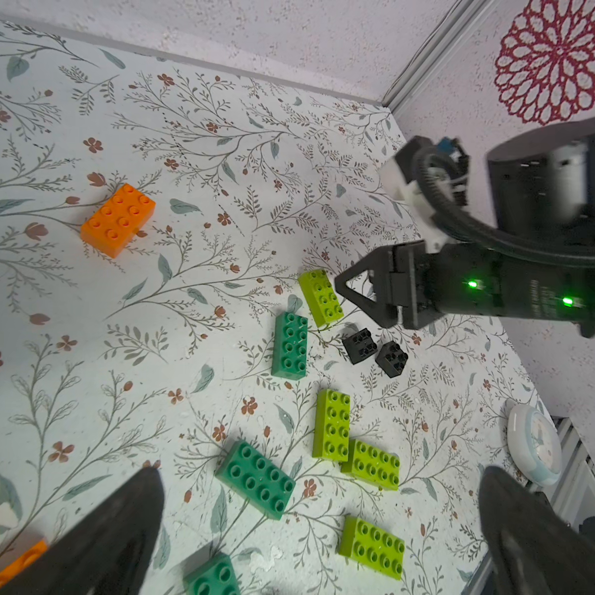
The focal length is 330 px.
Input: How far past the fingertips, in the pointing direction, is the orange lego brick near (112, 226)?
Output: 23.3 cm.
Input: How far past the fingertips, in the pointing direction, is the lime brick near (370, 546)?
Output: 12.0 cm.
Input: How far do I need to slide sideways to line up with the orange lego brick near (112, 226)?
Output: 19.2 cm left.
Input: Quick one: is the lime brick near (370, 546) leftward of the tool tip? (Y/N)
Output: N.
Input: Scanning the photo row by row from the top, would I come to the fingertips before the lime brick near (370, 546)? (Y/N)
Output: Y.
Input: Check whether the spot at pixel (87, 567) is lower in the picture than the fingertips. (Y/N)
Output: Y.
